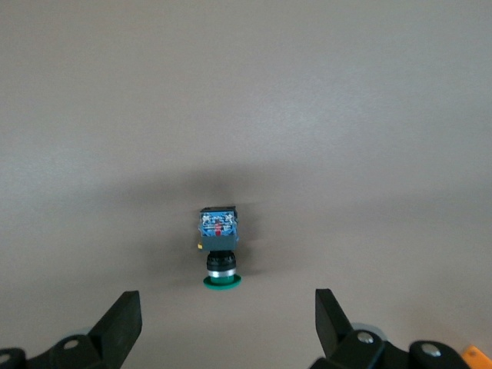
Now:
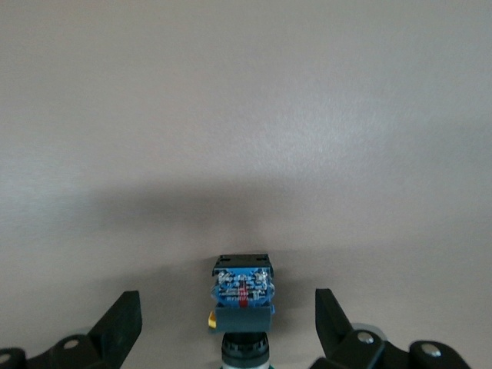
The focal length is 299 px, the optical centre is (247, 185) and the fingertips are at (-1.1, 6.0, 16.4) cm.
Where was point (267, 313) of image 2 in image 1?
[232, 239]
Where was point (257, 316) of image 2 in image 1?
[226, 241]
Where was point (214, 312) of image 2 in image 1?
[200, 239]
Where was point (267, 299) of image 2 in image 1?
[232, 230]
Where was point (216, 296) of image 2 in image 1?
[201, 229]
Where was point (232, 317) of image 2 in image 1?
[212, 241]
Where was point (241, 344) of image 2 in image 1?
[217, 257]
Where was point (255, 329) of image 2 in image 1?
[226, 248]
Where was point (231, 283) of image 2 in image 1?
[210, 221]
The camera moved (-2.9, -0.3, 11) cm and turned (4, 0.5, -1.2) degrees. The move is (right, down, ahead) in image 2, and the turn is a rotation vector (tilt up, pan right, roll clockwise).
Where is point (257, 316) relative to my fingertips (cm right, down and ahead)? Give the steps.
In image 1: (226, 241)
Lens distortion: small
With the camera's turn undone = (226, 241) rotated by (-4, -0.5, 1.2) degrees = (222, 262)
Disparity in y = 262 - 316 = -54 px
Pixels from centre = 262 - 185 = 77 px
Depth = (focal length × move down - pixels from centre × move ahead) / disparity = (299 × (-0.3) - 77 × 11) / (-54) = (-89.7 - 847) / (-54) = -936.7 / (-54) = 17.3 cm
Right of the camera = (x - centre x) × depth / focal length = (257 - 247) × 17.3 / 299 = 0.6 cm
Down from the camera = (y - centre y) × depth / focal length = (316 - 185) × 17.3 / 299 = 7.6 cm
Offset = (right, down, depth) - fingertips = (0.6, 7.6, 17.3) - (-1.1, 6.0, 16.4) = (1.7, 1.6, 0.9) cm
Between the fingers? no
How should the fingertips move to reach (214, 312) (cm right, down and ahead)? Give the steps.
In image 1: (200, 239)
Lens distortion: small
With the camera's turn undone = (200, 239) rotated by (-4, -0.5, 1.2) degrees = (195, 260)
Disparity in y = 260 - 312 = -52 px
Pixels from centre = 260 - 185 = 75 px
Depth = (focal length × move down - pixels from centre × move ahead) / disparity = (299 × (-0.3) - 75 × 11) / (-52) = (-89.7 - 825) / (-52) = -914.7 / (-52) = 17.6 cm
Right of the camera = (x - centre x) × depth / focal length = (214 - 247) × 17.6 / 299 = -1.9 cm
Down from the camera = (y - centre y) × depth / focal length = (312 - 185) × 17.6 / 299 = 7.5 cm
Offset = (right, down, depth) - fingertips = (-1.9, 7.5, 17.6) - (-1.1, 6.0, 16.4) = (-0.8, 1.5, 1.2) cm
Between the fingers? maybe
